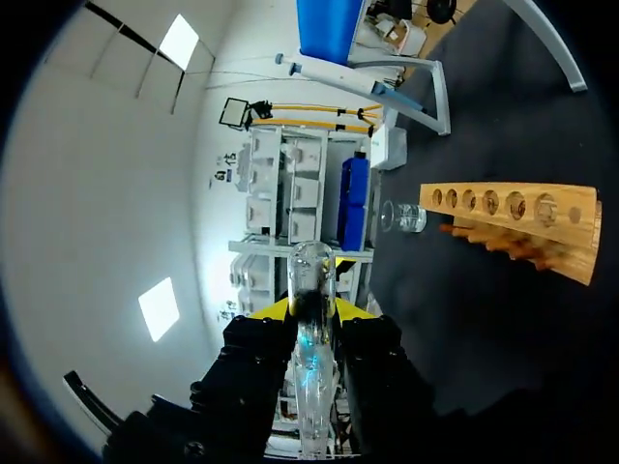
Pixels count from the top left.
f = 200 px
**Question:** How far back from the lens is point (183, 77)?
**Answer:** 5.1 ft

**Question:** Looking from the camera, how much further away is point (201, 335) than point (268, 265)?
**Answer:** 1.8 ft

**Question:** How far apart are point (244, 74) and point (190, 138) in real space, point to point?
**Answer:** 3.7 ft

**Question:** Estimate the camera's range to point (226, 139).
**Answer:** 7.4 ft

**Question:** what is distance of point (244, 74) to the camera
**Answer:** 6.8 ft

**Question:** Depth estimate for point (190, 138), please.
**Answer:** 6.9 ft

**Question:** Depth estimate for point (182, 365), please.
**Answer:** 6.4 ft

